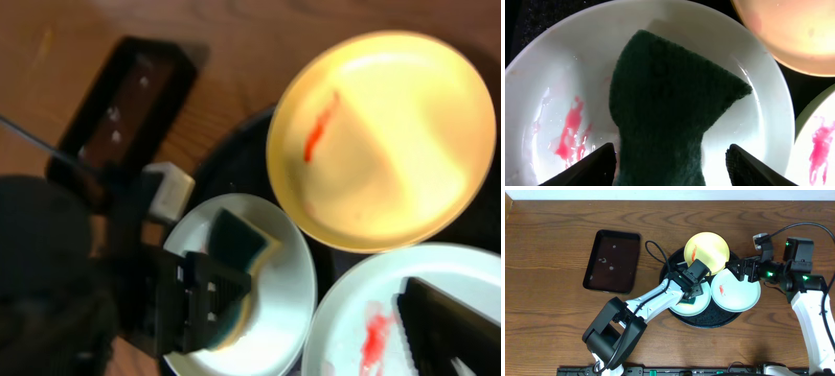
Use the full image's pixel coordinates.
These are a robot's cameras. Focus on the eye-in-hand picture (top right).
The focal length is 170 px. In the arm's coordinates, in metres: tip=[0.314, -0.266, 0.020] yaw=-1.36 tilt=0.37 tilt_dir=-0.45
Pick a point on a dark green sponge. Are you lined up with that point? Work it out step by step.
Dark green sponge: pixel (670, 98)
Where the gripper would land: (669, 152)
Error right in the picture ≈ 0.000 m
Error up in the picture ≈ 0.033 m
Picture right, in the arm's axes = (cos(yaw), sin(yaw)) = (cos(-1.36), sin(-1.36)) = (0.209, -0.978)
Picture up, in the arm's axes = (-sin(yaw), cos(yaw)) = (0.978, 0.209)
Move = error right · picture right + error up · picture up = 0.000 · (0.209, -0.978) + 0.033 · (0.978, 0.209) = (0.032, 0.007) m
Goal = tip + move = (0.314, -0.266) + (0.032, 0.007) = (0.346, -0.259) m
Length of the move = √(0.032² + 0.007²) = 0.033 m
Lined up (within 0.02 m)? 0.033 ≥ 0.02, so no
